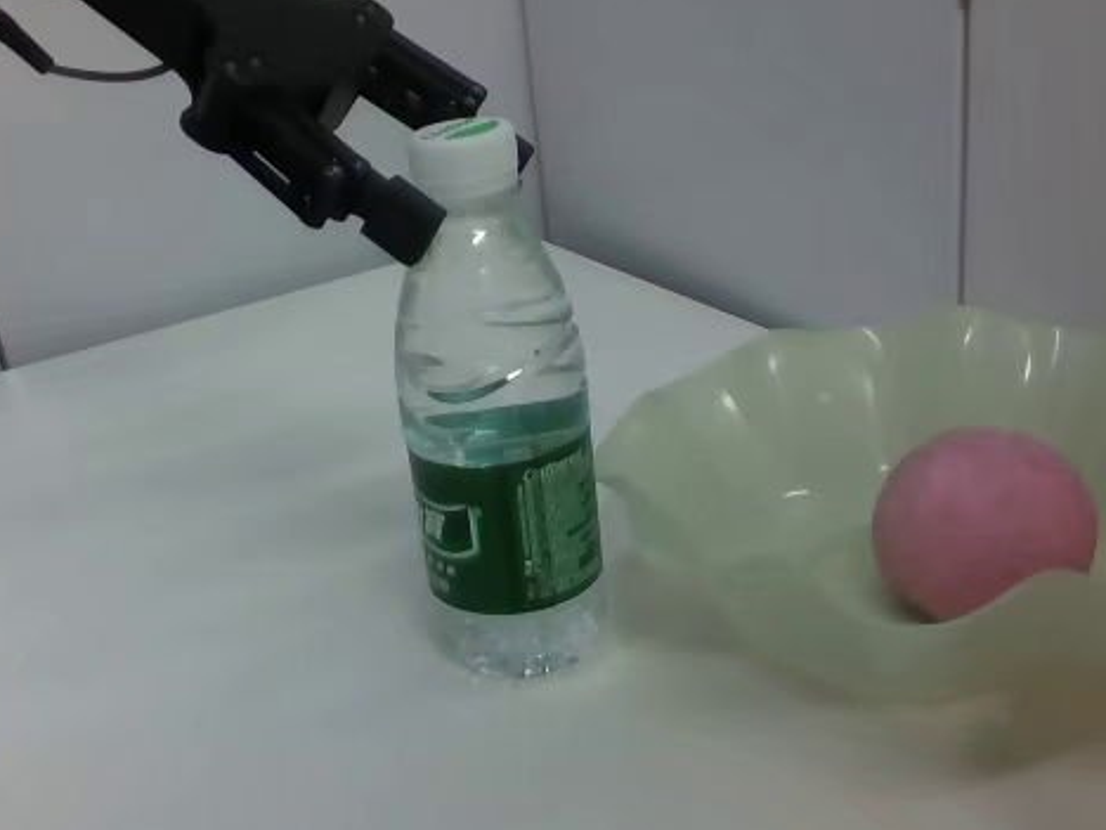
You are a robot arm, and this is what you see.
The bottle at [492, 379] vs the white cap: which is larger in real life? bottle
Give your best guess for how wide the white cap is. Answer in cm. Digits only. 2.1
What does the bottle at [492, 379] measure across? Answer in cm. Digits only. 5.8
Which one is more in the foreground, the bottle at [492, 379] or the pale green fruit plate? bottle
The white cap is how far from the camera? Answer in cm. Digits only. 41.0
